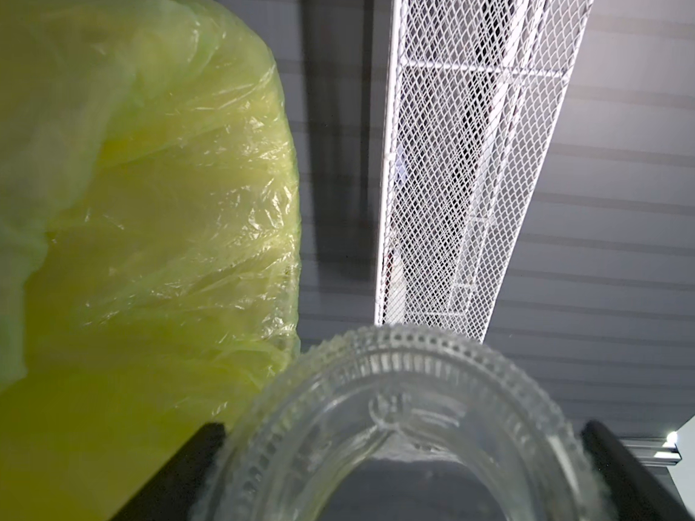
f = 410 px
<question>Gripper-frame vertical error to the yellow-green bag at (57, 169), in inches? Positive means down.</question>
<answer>-2.3</answer>
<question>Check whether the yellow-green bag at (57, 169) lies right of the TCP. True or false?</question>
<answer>false</answer>
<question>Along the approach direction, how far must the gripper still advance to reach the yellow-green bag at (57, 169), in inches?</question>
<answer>0.5</answer>
